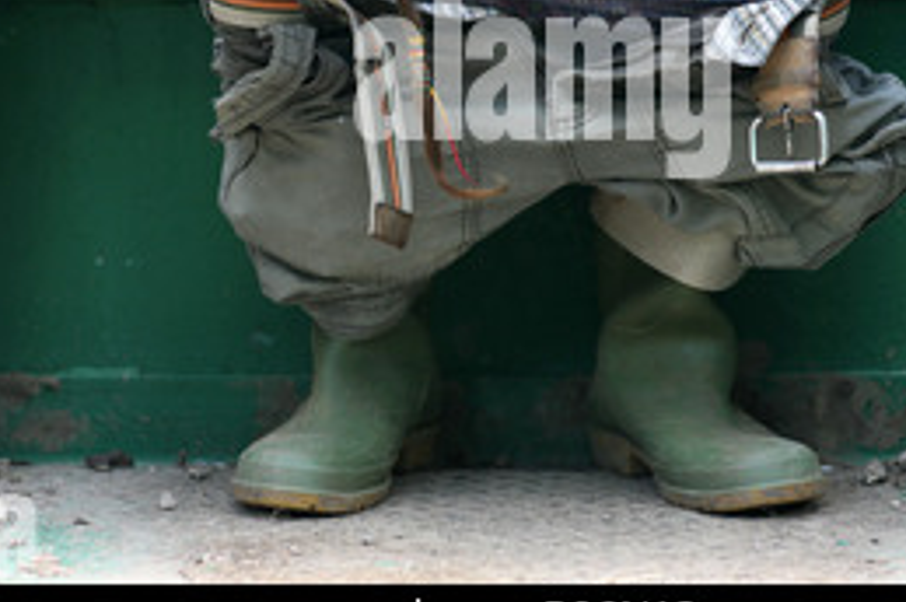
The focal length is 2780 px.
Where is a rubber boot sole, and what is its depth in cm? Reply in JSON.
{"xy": [701, 498], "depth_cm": 219.0}
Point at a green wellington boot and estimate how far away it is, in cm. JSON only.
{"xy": [683, 400], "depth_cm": 225.1}
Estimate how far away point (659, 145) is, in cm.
215.2
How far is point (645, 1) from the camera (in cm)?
209.4
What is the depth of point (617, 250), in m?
2.334
